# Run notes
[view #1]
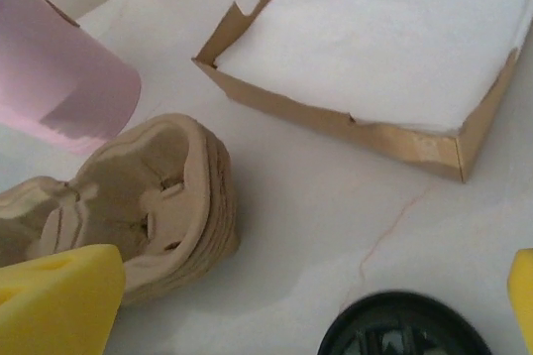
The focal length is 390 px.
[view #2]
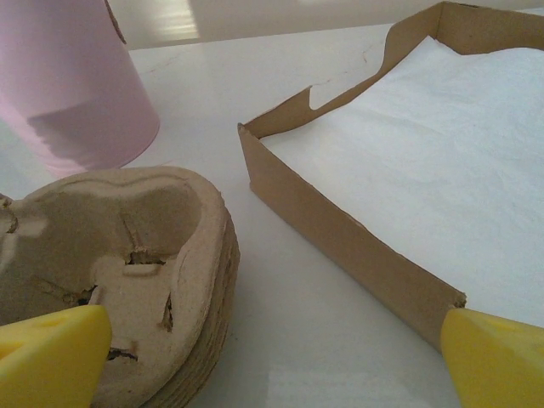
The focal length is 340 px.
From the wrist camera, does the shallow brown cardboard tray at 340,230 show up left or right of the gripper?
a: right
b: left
a: right
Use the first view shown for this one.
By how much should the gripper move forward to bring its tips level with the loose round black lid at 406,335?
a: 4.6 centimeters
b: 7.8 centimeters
a: 4.6 centimeters
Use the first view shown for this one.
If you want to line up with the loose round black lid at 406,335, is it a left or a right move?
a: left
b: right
b: right
